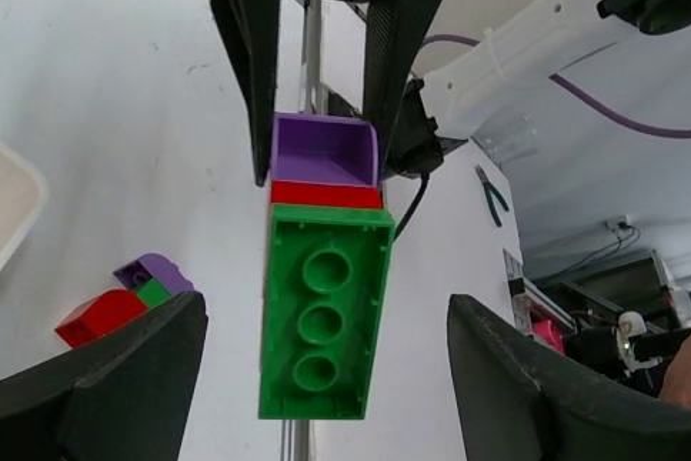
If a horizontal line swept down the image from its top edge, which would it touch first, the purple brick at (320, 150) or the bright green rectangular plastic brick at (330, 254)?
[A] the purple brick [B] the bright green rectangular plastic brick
A
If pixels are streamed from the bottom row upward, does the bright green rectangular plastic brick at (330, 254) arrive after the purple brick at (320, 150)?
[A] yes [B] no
B
